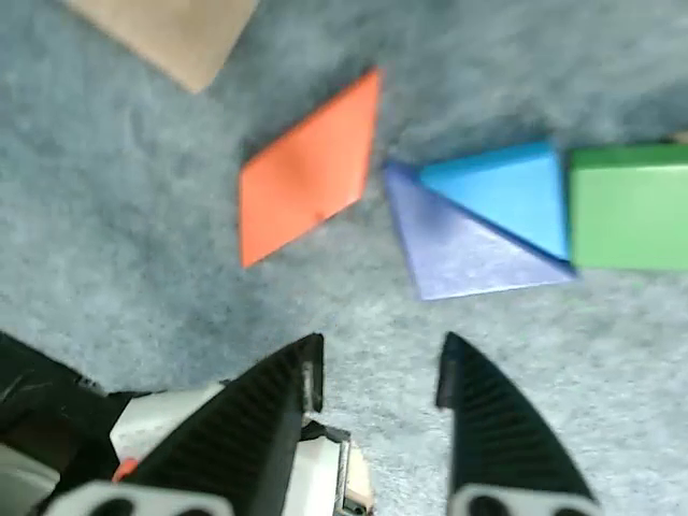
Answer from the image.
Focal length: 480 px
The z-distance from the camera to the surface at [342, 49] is 122 mm.
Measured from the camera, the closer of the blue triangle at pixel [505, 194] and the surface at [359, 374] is the blue triangle at pixel [505, 194].
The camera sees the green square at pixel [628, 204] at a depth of 122 mm.
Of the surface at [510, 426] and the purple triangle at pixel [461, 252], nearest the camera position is the surface at [510, 426].
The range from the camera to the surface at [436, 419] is 198 mm.
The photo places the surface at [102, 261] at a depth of 173 mm.
